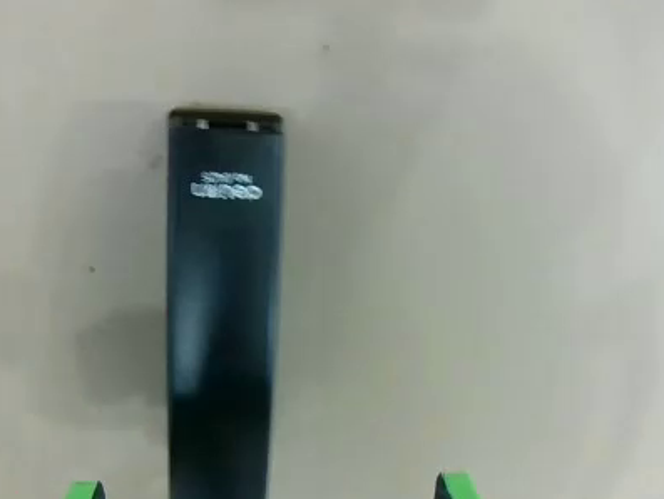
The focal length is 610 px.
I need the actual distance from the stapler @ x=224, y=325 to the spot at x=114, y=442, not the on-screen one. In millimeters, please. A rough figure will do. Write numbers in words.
ninety millimetres
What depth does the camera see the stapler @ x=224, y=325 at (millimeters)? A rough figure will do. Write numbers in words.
one hundred forty-four millimetres
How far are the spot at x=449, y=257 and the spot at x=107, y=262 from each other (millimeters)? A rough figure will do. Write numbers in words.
one hundred ten millimetres
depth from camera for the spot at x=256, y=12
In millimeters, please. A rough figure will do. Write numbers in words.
one hundred sixty-four millimetres
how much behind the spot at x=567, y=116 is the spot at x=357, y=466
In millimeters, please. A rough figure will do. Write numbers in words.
twenty-nine millimetres
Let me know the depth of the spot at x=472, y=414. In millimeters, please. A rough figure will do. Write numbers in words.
two hundred twenty-two millimetres
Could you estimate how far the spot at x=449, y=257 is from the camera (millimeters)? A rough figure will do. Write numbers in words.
one hundred ninety-nine millimetres
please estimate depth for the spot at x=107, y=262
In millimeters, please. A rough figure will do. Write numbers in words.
one hundred seventy-eight millimetres
